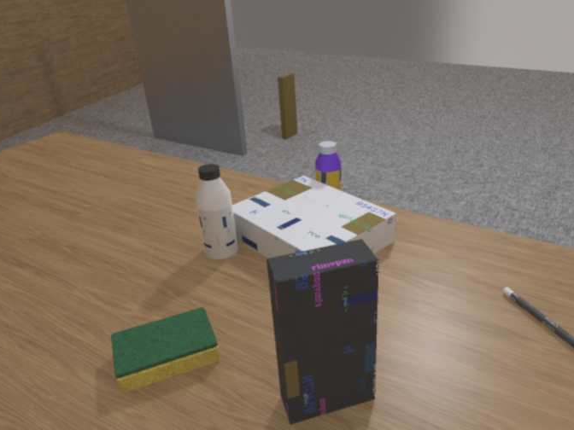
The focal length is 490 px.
The estimated depth of the bottle at (215,214) from the camera is 0.70 meters.
The sponge at (163,349) sits 0.54 meters from the camera.
The estimated depth of the box at (310,219) from the camera is 0.73 meters.
Point (218,66) lies at a distance from the bottle at (215,214) of about 2.13 meters.
Between point (401,183) and point (199,371), the one that comes first in depth is point (199,371).
Point (54,183) is at a depth of 1.03 meters.
